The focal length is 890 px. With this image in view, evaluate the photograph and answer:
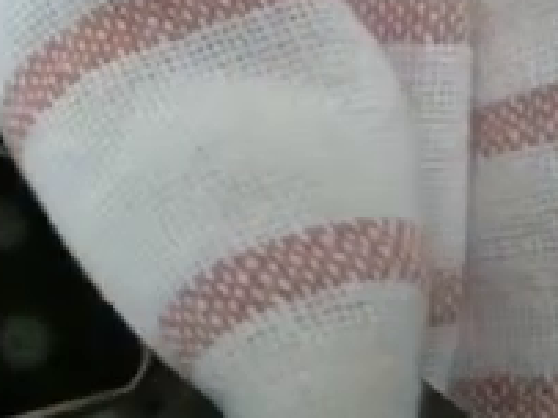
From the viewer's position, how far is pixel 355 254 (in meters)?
0.095

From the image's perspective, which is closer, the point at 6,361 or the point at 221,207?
the point at 221,207

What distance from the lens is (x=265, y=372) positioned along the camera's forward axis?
0.087 meters

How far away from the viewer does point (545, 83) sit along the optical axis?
0.115 meters

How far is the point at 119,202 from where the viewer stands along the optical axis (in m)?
0.101

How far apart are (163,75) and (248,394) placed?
3.8cm

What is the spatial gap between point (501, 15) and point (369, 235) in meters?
0.041

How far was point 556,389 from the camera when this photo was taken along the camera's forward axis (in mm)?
116

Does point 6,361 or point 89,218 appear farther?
point 6,361

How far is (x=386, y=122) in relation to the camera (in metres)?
0.107

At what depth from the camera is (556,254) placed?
11.4cm

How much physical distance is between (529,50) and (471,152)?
0.015m

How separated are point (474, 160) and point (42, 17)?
0.196ft

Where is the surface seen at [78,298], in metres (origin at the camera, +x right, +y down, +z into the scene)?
(-0.033, 0.015, 0.142)

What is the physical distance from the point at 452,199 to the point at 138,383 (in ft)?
0.202

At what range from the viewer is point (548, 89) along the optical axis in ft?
0.375

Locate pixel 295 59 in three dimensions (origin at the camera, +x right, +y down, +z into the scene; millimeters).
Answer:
(2, -17, 105)

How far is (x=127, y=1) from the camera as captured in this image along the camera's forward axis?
105 millimetres

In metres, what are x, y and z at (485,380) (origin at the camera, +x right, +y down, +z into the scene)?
(0.028, 0.024, 0.123)

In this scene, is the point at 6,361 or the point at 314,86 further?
the point at 6,361

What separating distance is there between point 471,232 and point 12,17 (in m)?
0.067
